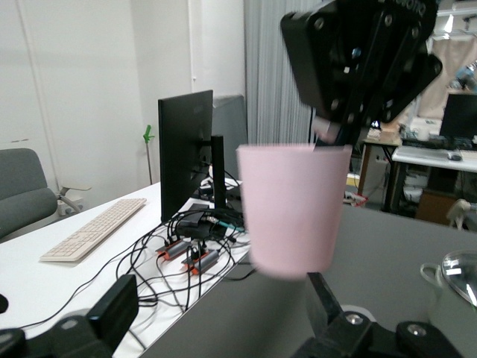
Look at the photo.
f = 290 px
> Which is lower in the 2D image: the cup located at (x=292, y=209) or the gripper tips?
the gripper tips
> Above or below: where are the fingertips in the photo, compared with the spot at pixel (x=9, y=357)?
above
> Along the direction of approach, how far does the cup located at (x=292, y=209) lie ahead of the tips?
5.1 centimetres
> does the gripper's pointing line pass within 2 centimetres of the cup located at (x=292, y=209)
no
